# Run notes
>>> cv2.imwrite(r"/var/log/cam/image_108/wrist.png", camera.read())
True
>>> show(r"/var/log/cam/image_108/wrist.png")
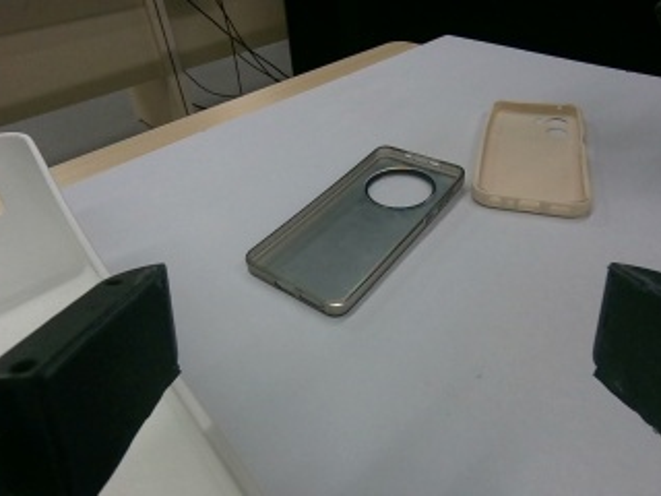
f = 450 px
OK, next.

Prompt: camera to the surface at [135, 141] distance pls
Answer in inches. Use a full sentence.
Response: Seen from the camera, the surface at [135, 141] lies at a depth of 19.9 inches.

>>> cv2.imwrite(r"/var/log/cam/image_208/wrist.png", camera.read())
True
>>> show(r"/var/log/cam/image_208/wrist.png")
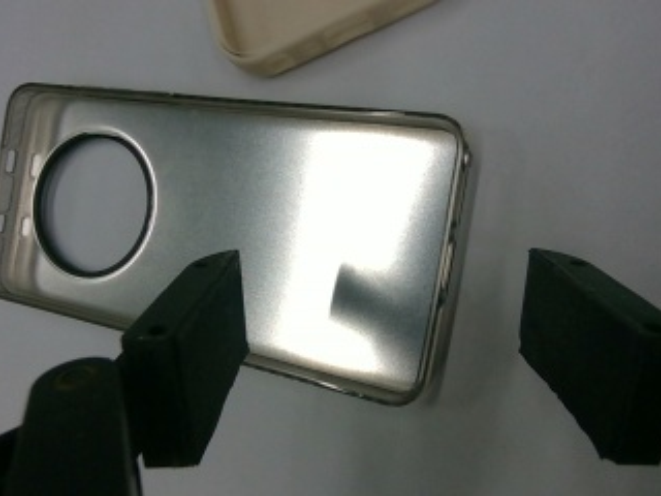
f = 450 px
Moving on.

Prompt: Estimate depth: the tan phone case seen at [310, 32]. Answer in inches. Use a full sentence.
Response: The tan phone case seen at [310, 32] appears at a camera distance of 5.6 inches.

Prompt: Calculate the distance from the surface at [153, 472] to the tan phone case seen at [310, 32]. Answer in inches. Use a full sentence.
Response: The real-world distance between the surface at [153, 472] and the tan phone case seen at [310, 32] is approximately 6.3 inches.

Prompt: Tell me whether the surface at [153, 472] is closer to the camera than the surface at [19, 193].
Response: yes

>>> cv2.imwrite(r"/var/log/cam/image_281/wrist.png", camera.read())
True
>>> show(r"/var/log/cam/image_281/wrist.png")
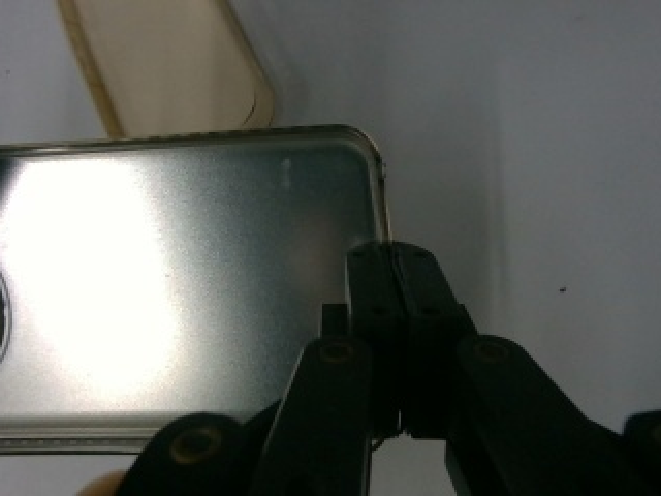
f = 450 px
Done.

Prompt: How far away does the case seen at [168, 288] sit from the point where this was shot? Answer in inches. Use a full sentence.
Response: From where the picture was taken, the case seen at [168, 288] is about 4.9 inches away.

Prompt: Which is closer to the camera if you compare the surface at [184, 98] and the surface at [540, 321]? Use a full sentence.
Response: Between the surface at [540, 321] and the surface at [184, 98], the nearer to the camera turns out to be the surface at [540, 321].

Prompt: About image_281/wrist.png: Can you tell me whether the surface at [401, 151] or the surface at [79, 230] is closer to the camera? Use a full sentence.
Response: Of the surface at [79, 230] and the surface at [401, 151], the one nearer the lens is the surface at [79, 230].

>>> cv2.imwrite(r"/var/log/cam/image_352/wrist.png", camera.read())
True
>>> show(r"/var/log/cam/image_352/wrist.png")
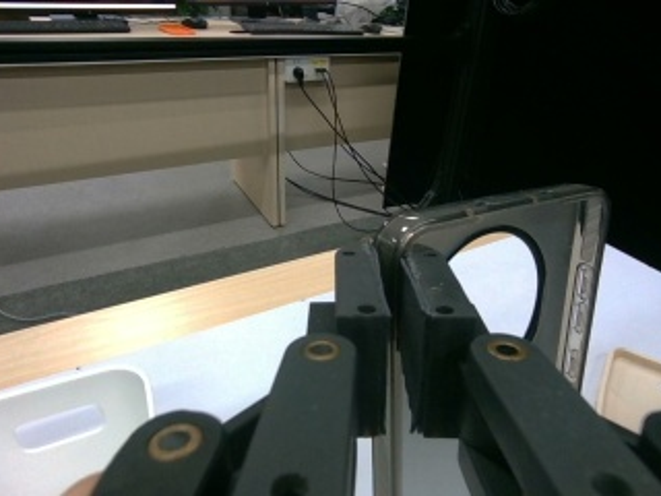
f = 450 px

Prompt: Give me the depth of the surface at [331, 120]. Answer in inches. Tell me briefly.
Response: The surface at [331, 120] sits 67.9 inches from the camera.

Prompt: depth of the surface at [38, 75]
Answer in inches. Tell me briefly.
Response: The surface at [38, 75] sits 51.5 inches from the camera.

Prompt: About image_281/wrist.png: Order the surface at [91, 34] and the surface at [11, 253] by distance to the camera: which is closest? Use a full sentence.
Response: The nearer to the camera, of the surface at [91, 34] and the surface at [11, 253], is the surface at [11, 253].

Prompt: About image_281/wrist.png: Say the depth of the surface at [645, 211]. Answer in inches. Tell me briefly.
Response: The surface at [645, 211] is at a depth of 5.1 inches.

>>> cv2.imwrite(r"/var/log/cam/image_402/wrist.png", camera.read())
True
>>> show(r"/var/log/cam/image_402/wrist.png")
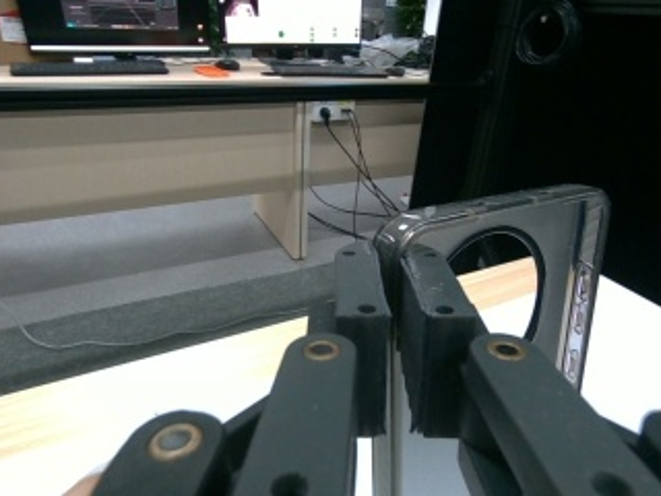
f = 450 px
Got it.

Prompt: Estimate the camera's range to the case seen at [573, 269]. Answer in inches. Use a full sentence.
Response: Measured from the camera, the case seen at [573, 269] is 6.4 inches away.

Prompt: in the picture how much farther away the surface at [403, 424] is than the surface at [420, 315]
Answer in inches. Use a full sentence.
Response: How much farther the surface at [403, 424] is than the surface at [420, 315] from the camera: 0.8 inches.

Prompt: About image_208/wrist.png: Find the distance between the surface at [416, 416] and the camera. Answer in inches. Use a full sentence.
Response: In camera coordinates, the surface at [416, 416] has a depth of 5.1 inches.

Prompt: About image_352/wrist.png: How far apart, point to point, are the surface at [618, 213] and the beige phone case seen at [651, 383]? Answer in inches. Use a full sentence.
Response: The 3D distance between the surface at [618, 213] and the beige phone case seen at [651, 383] comes to 32.8 inches.

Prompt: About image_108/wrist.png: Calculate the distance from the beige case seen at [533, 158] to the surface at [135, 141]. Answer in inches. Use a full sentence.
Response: The estimated distance from the surface at [135, 141] to the beige case seen at [533, 158] is 16.2 inches.

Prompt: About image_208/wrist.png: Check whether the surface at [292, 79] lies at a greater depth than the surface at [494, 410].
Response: yes

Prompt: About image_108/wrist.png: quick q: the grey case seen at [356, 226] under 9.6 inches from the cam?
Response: no

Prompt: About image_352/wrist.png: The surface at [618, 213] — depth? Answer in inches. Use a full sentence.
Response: In camera coordinates, the surface at [618, 213] has a depth of 41.5 inches.

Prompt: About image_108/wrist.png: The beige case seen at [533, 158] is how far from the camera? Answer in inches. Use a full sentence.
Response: The distance between the lens and the beige case seen at [533, 158] is 14.6 inches.

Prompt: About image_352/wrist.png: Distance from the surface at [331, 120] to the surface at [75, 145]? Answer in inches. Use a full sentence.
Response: The estimated distance from the surface at [331, 120] to the surface at [75, 145] is 34.4 inches.

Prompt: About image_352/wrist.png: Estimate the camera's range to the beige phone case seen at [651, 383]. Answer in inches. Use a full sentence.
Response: From where the picture was taken, the beige phone case seen at [651, 383] is about 14.4 inches away.

